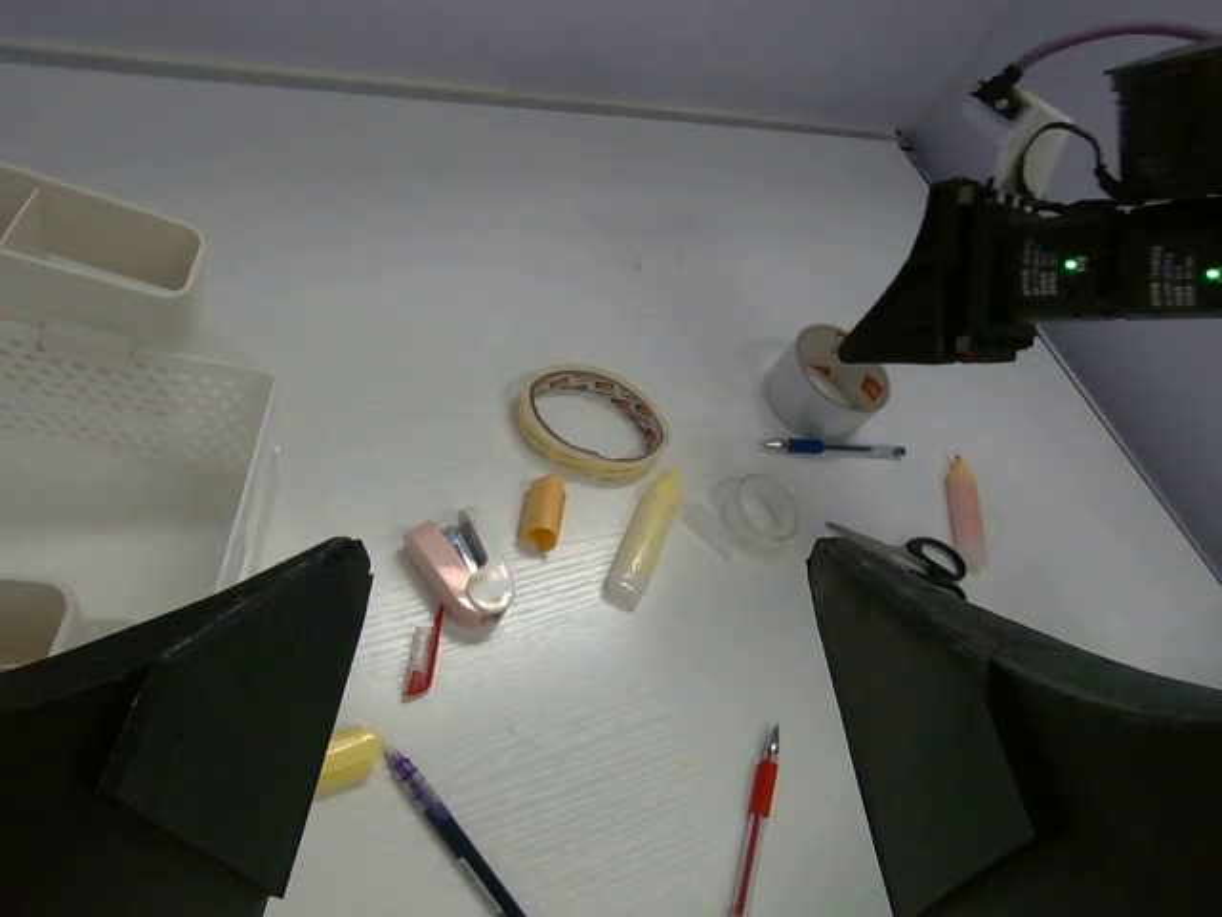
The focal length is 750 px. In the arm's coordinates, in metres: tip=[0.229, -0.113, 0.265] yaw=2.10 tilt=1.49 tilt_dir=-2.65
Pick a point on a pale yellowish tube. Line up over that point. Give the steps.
Pale yellowish tube: at (634, 564)
Going straight down, the gripper lands at: (416, 792)
Offset right in the image: about 0.110 m
Offset up in the image: about 0.135 m
Image right, in the arm's axes = (cos(yaw), sin(yaw)) = (cos(2.10), sin(2.10)) = (-0.505, 0.863)
Image up, in the arm's axes = (-sin(yaw), cos(yaw)) = (-0.863, -0.505)
Move = offset right * image right + offset up * image up = 0.110 * (-0.505, 0.863) + 0.135 * (-0.863, -0.505) = (-0.172, 0.027) m
New position = tip + move = (0.229, -0.113) + (-0.172, 0.027) = (0.057, -0.086) m
Distance to move = sqrt((-0.172)^2 + 0.027^2) = 0.174 m
Lined up to begin with (within 0.02 m)? 0.174 >= 0.02, so no
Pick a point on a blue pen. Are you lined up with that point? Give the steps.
Blue pen: at (804, 447)
Going straight down, the gripper lands at: (416, 792)
Offset right in the image: about 0.250 m
Offset up in the image: about 0.256 m
Image right, in the arm's axes = (cos(yaw), sin(yaw)) = (cos(2.10), sin(2.10)) = (-0.505, 0.863)
Image up, in the arm's axes = (-sin(yaw), cos(yaw)) = (-0.863, -0.505)
Move = offset right * image right + offset up * image up = 0.250 * (-0.505, 0.863) + 0.256 * (-0.863, -0.505) = (-0.347, 0.086) m
New position = tip + move = (0.229, -0.113) + (-0.347, 0.086) = (-0.118, -0.027) m
Distance to move = sqrt((-0.347)^2 + 0.086^2) = 0.357 m
Lined up (within 0.02 m)? 0.357 >= 0.02, so no
